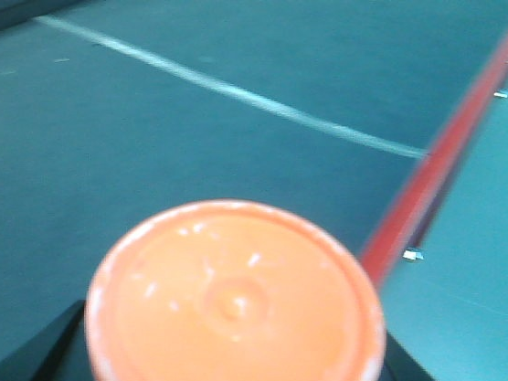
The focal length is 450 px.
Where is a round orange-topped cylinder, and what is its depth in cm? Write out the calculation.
Position in the image: (234, 320)
Edges: (86, 319), (382, 319)
Size in the image = 382 - 86 = 296 px
Real size ≈ 5.4 cm
Distance = focal length × real size / size in the image = 450 × 5.4 / 296 = 8.2 cm
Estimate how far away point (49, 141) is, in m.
0.71
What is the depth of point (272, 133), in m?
0.73
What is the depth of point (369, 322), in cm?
8.3
